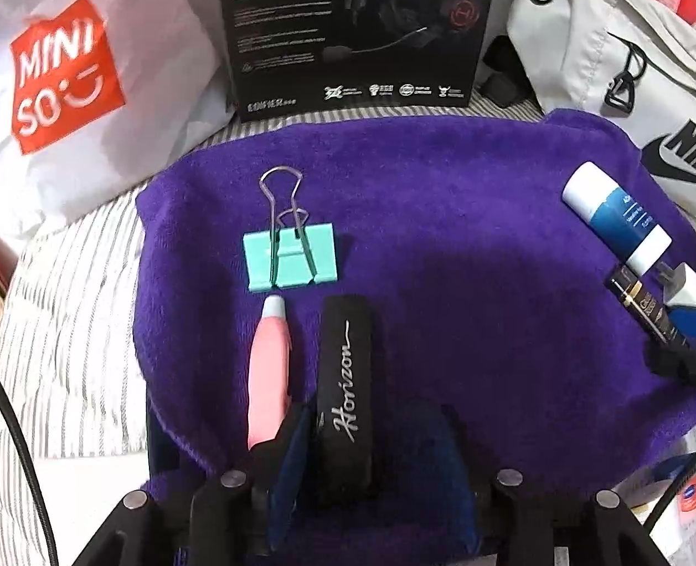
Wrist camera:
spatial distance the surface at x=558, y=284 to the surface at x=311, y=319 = 12.9 cm
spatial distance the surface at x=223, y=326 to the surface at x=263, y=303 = 2.1 cm
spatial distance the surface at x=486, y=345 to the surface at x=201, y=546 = 13.1 cm
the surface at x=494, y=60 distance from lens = 30.4 cm
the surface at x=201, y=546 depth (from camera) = 4.8 cm
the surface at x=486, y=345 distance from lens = 13.8 cm
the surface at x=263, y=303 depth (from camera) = 15.3 cm
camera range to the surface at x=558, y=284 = 15.7 cm
